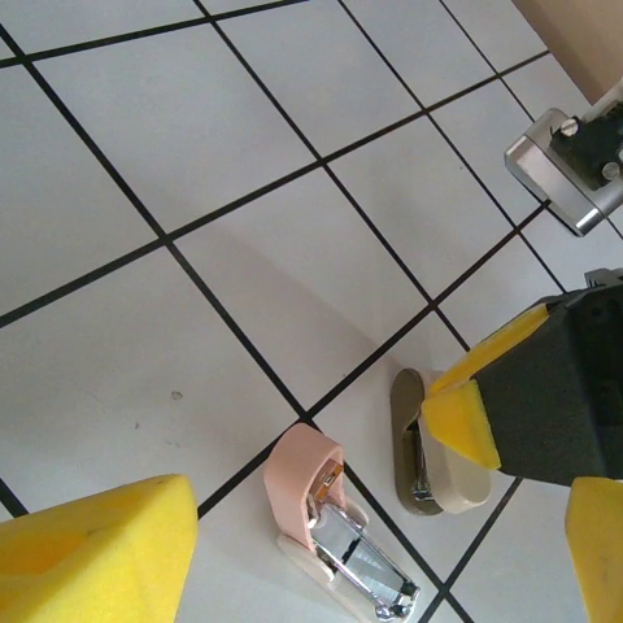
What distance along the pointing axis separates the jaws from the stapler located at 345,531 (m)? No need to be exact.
Estimated 0.07 meters.
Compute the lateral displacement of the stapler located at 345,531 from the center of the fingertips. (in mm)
Probably 13 millimeters left.
